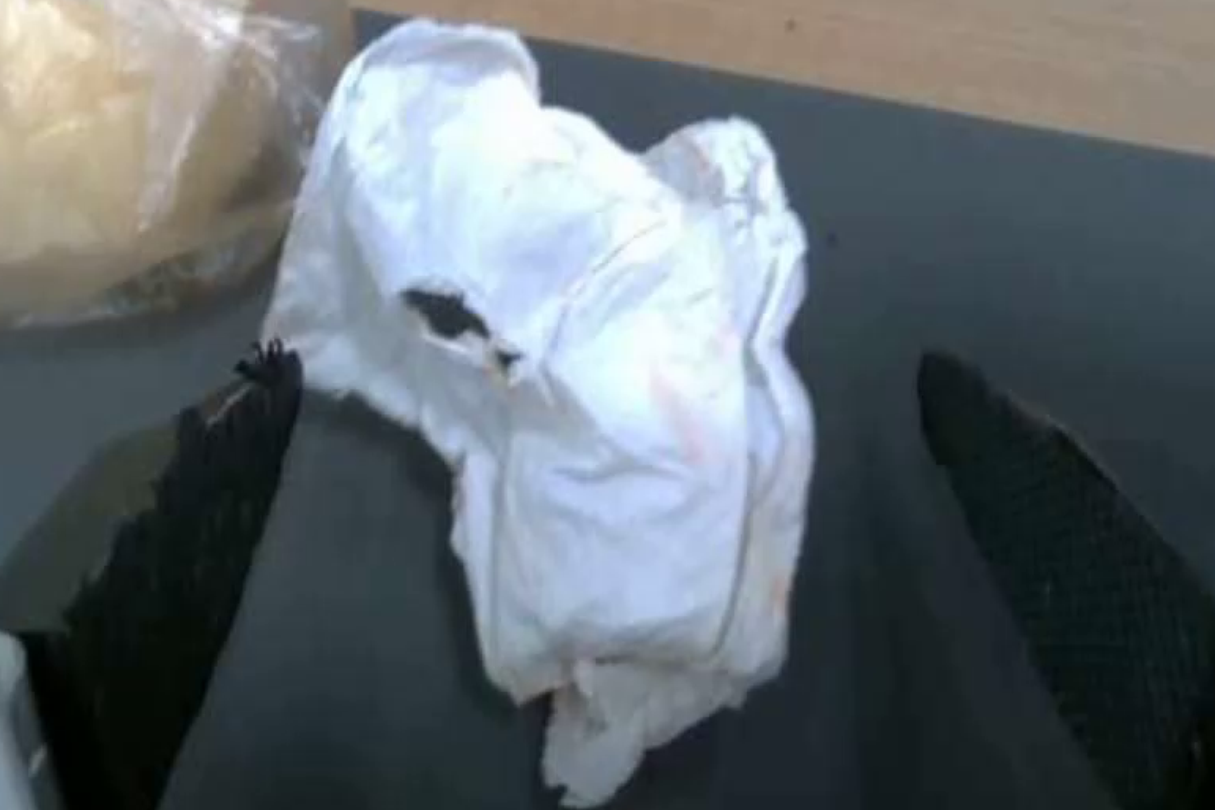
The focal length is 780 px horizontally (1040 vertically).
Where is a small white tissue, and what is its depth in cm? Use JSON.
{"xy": [613, 405], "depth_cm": 8.9}
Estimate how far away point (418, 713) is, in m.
0.10
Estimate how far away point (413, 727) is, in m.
0.10
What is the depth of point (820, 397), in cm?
13.9
